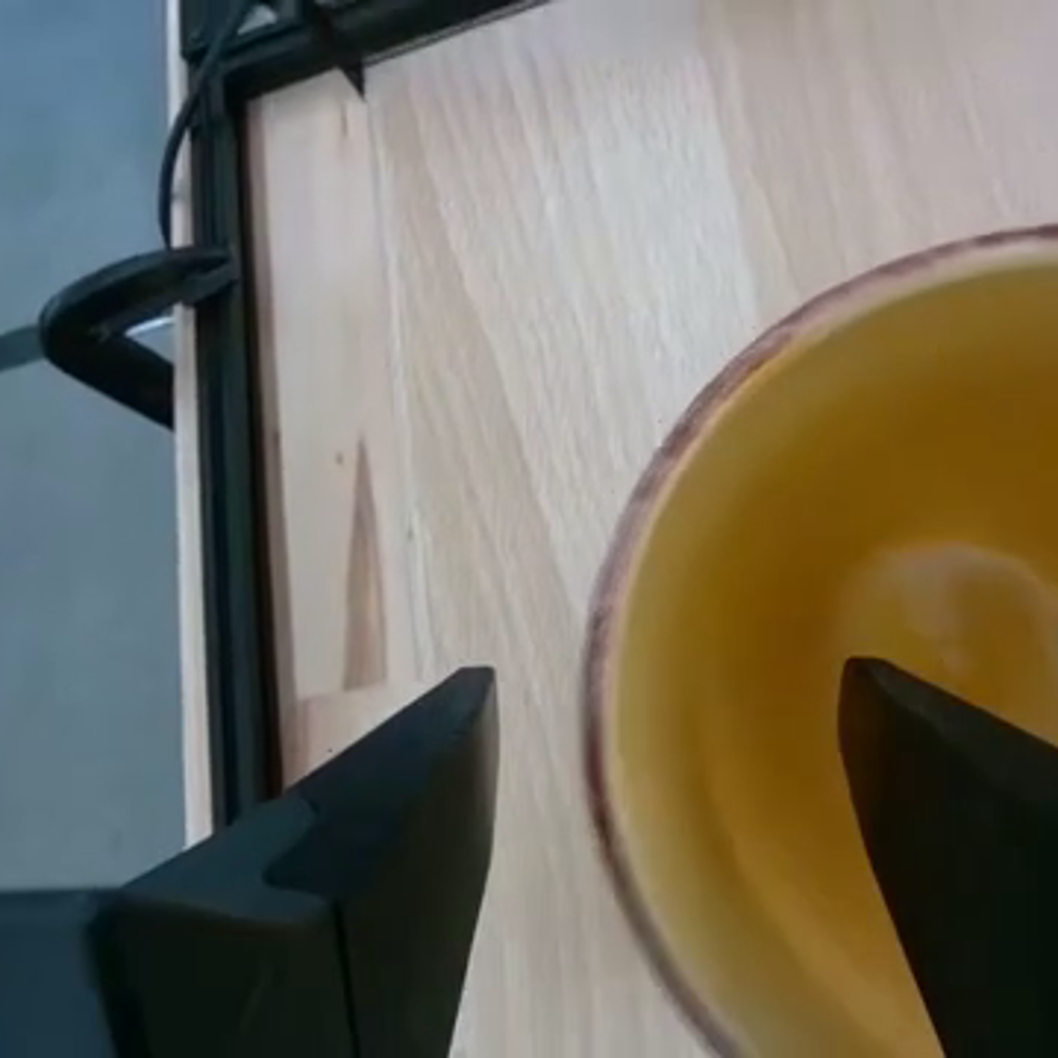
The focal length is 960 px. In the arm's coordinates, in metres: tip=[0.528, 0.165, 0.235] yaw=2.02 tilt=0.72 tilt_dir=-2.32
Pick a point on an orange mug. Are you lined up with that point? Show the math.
Orange mug: pixel (1009, 589)
Spot straight below the gripper: (764, 764)
Offset right in the picture ≈ 0.041 m
Offset up in the picture ≈ 0.017 m
Picture right, in the arm's axes = (cos(yaw), sin(yaw)) = (cos(2.02), sin(2.02)) = (-0.434, 0.901)
Picture up, in the arm's axes = (-sin(yaw), cos(yaw)) = (-0.901, -0.434)
Move = offset right × picture right + offset up × picture up = 0.041 × (-0.434, 0.901) + 0.017 × (-0.901, -0.434) = (-0.033, 0.030) m
Target = tip + move = (0.528, 0.165) + (-0.033, 0.030) = (0.495, 0.195) m
Length of the move = √((-0.033)² + 0.030²) = 0.045 m
Lined up (within 0.02 m)? 0.045 ≥ 0.02, so no
